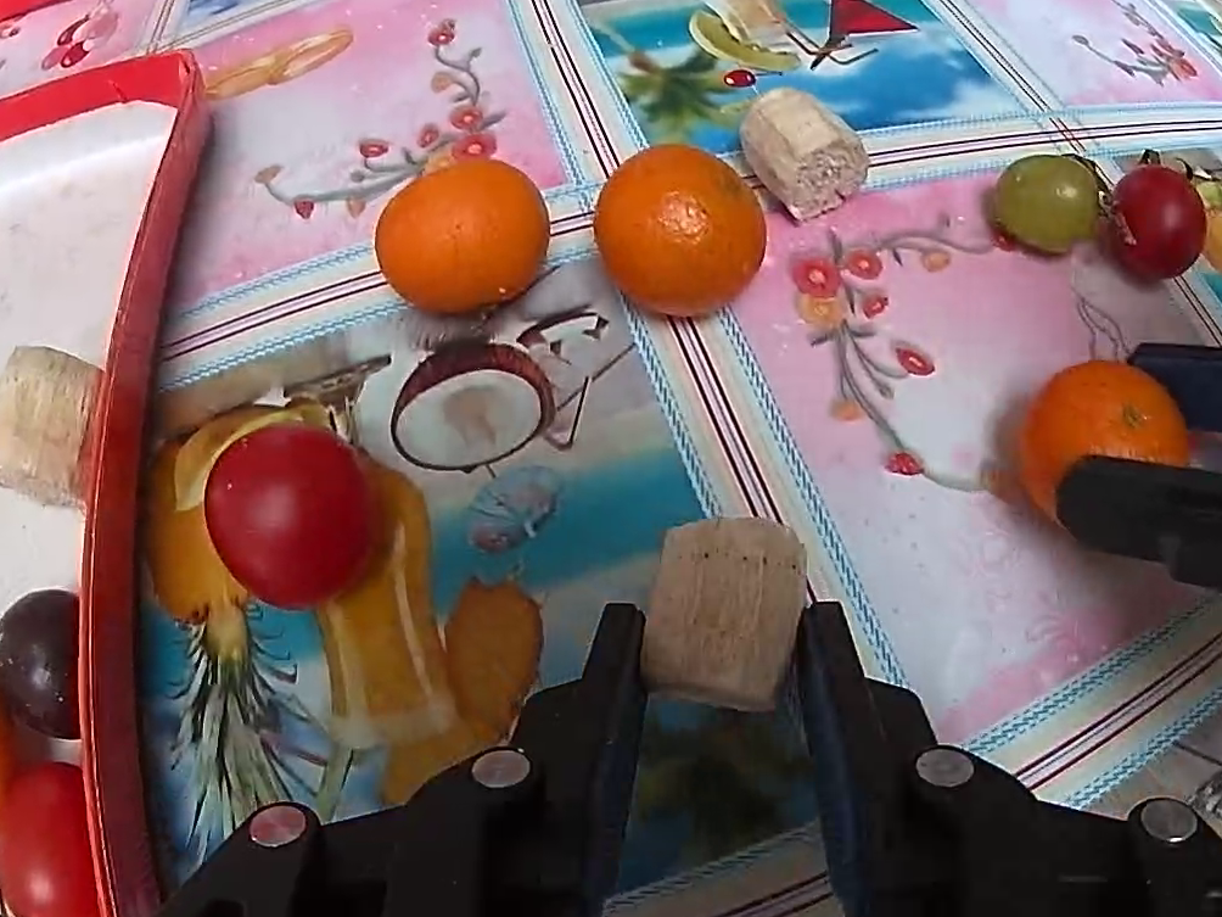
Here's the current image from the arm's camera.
(1) Tell me how wide the beige cut fruit chunk is. In centimetres, please. Round it. Answer in JSON.
Solution: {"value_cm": 2}
(2) Which is nearer in depth, the green fruit or the beige cut fruit chunk? Answer in JSON.
Solution: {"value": "beige cut fruit chunk"}
(3) So how far is the green fruit at [1048, 202] from the beige cut fruit chunk at [724, 630]? In centimetres, please. Round it. Answer in JSON.
Solution: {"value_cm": 13}
